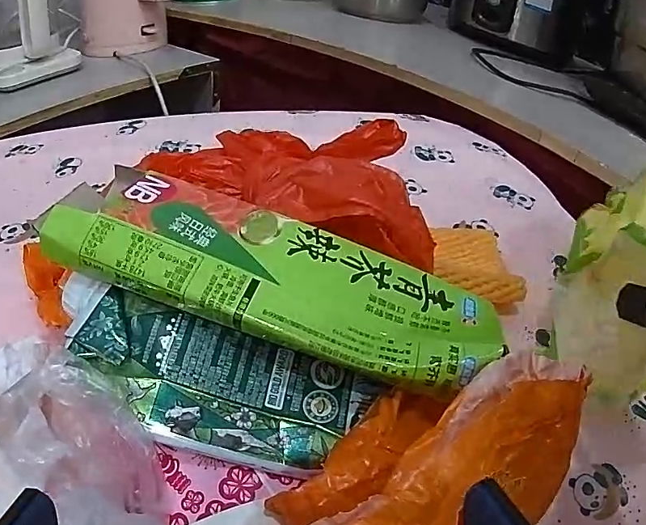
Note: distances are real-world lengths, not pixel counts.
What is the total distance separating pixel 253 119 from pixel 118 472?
1.232ft

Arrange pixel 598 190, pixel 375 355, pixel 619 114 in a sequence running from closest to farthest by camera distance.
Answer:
pixel 375 355, pixel 598 190, pixel 619 114

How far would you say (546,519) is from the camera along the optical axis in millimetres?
184

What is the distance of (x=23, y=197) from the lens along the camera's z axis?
0.331 m

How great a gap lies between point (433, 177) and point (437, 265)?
13.6 cm

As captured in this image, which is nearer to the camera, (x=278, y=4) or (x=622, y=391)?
(x=622, y=391)

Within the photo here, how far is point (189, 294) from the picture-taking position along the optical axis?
15.2 centimetres

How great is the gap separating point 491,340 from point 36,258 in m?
0.220

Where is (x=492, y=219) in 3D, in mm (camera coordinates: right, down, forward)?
(128, -35, 362)

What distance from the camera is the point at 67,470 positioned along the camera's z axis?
0.448 ft

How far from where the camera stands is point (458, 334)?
0.166 m

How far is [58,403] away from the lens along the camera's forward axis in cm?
13.6

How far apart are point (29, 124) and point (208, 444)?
54.1 centimetres

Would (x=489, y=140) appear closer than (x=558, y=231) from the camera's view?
No

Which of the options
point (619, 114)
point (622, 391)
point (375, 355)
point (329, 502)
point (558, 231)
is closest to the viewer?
point (329, 502)

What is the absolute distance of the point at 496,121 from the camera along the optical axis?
1.656 feet

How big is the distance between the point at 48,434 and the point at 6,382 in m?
0.061

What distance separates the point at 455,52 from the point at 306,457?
26.48 inches

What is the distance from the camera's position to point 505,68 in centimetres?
65.5

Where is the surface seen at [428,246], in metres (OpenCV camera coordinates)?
(0.044, -0.007, 0.205)

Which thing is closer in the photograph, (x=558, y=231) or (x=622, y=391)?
(x=622, y=391)

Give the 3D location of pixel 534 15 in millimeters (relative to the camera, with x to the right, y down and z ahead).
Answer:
(355, -414, 696)

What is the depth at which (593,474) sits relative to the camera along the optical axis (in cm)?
20.3
